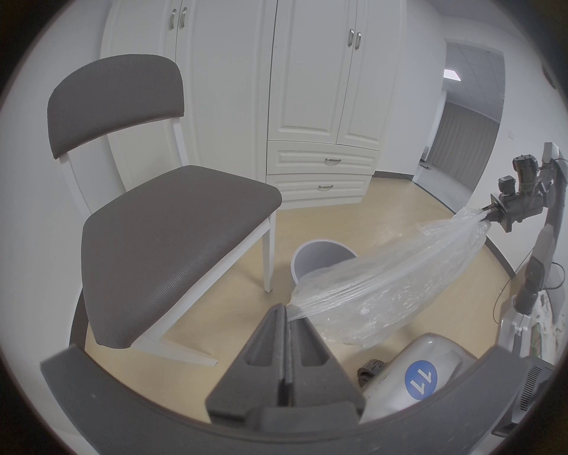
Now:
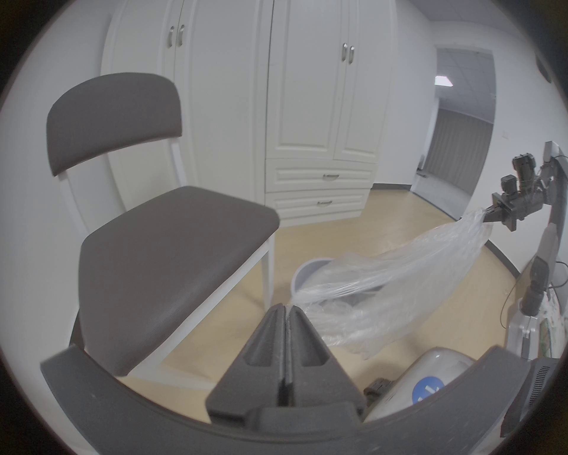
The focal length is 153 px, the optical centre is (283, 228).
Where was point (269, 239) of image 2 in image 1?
[270, 217]
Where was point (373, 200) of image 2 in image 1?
[374, 188]
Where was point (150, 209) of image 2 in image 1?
[153, 187]
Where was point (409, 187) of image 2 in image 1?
[411, 177]
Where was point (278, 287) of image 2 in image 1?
[278, 267]
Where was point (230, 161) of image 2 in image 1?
[232, 142]
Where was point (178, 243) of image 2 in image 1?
[181, 217]
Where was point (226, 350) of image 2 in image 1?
[225, 328]
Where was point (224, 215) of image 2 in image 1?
[226, 192]
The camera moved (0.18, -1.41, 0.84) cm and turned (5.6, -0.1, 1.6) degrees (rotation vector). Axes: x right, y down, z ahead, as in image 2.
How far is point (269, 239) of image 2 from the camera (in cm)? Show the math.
In image 1: (270, 217)
Lens distortion: small
With the camera's turn undone = (270, 217) rotated by (-5.6, 0.1, -1.6) degrees = (270, 232)
Parallax in y = 232 - 239 = -7 px, too small to triangulate
Depth by eye ≈ 34.1 cm
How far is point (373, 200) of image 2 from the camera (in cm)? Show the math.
In image 1: (374, 188)
Lens distortion: too large to triangulate
Depth by eye ≈ 151.1 cm
